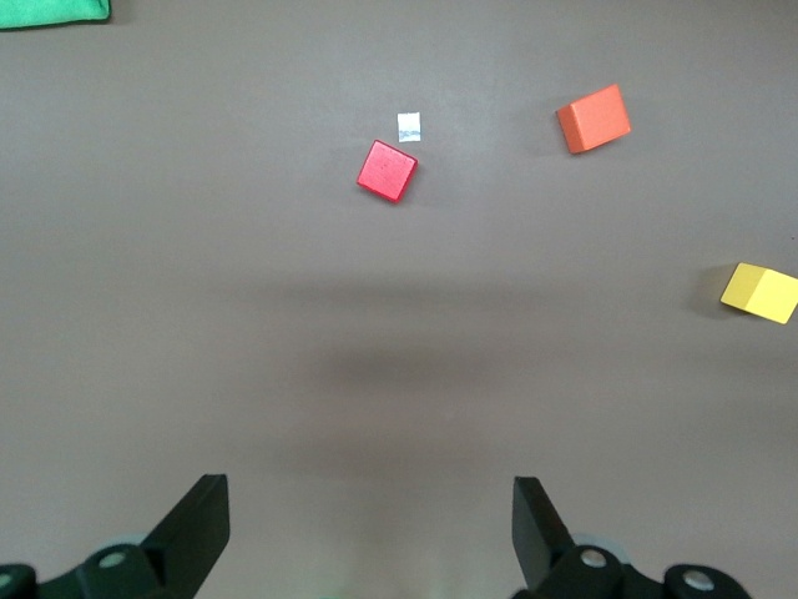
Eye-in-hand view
To face the small white scrap at (410, 127) head-on, the arm should shift in its camera frame up.
To be in line with the small white scrap at (410, 127), the fingertips should slide 2 centimeters to the right.
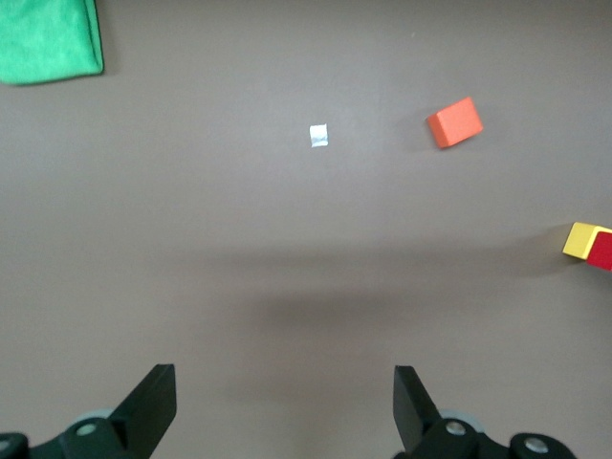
To face the small white scrap at (320, 136) head-on, the arm should shift in its camera frame up.
To be in line with the small white scrap at (320, 136), the fingertips should slide 3 centimeters to the right.
